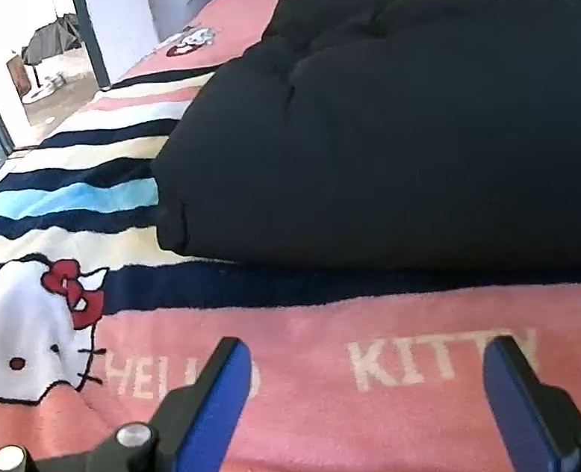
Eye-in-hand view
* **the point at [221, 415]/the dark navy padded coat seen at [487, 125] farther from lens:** the dark navy padded coat seen at [487, 125]
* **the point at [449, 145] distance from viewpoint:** 222 mm
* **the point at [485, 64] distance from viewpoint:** 223 mm
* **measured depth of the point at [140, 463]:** 72 mm
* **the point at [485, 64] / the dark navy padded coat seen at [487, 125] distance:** 38 mm
